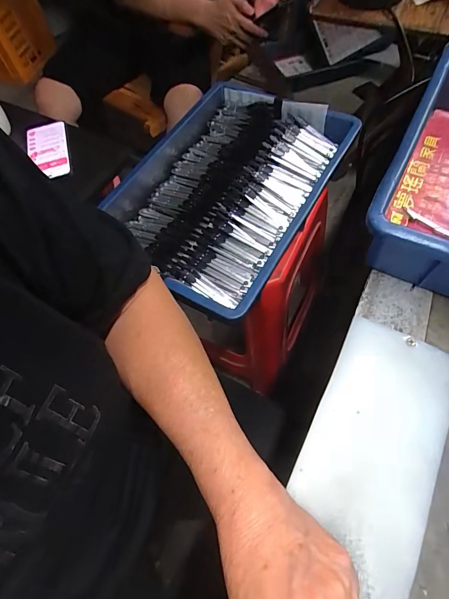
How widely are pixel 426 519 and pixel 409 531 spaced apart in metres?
0.016

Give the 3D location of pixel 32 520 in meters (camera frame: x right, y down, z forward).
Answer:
(-0.105, 0.121, 0.192)

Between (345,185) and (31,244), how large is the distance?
3.813ft

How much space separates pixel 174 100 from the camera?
2.884ft

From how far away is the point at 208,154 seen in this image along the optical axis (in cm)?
61.3

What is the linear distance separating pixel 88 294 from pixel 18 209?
0.072 meters

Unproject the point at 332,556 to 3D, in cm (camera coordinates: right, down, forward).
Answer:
(6.4, 15.2, 20.7)

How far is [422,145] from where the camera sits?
0.402 metres

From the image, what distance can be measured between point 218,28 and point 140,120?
1.131ft

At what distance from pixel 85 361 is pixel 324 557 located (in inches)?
7.37

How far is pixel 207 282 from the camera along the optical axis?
503 millimetres

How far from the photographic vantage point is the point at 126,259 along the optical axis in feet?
0.929

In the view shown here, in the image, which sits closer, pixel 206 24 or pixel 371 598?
pixel 371 598

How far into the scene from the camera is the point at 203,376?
0.897 feet

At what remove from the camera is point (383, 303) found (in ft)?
1.079

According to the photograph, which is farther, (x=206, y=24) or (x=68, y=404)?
(x=206, y=24)

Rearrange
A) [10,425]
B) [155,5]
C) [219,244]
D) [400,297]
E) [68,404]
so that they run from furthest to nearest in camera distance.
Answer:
1. [155,5]
2. [219,244]
3. [400,297]
4. [68,404]
5. [10,425]

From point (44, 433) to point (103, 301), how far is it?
0.093 m

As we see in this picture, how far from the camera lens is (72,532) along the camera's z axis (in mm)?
225

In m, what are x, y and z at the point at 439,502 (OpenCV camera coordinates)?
(0.156, 0.146, 0.253)

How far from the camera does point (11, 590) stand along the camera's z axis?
190mm

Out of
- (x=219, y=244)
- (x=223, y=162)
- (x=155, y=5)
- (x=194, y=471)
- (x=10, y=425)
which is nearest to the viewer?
(x=10, y=425)

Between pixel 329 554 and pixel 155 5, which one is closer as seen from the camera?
pixel 329 554
